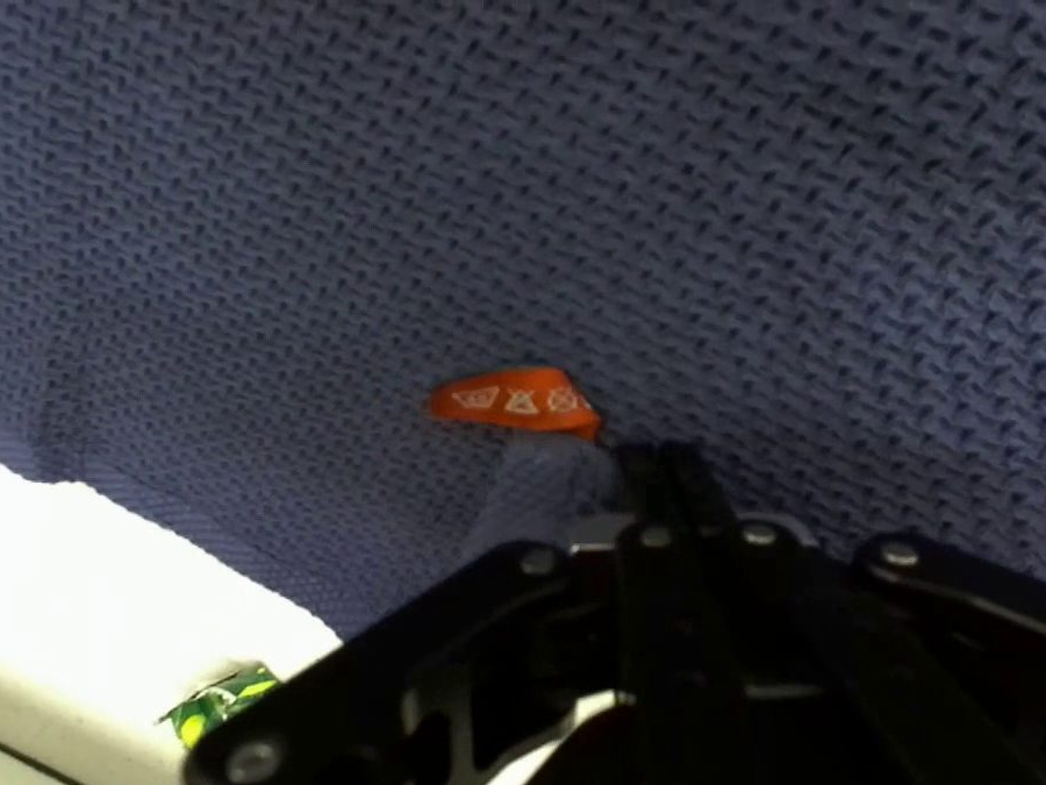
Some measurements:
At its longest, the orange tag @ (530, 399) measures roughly 0.033 metres.
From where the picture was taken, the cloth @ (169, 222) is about 0.188 metres away.
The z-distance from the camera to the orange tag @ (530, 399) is 0.177 metres.
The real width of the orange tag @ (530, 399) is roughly 0.012 metres.
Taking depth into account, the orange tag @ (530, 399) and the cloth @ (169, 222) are 0.090 metres apart.
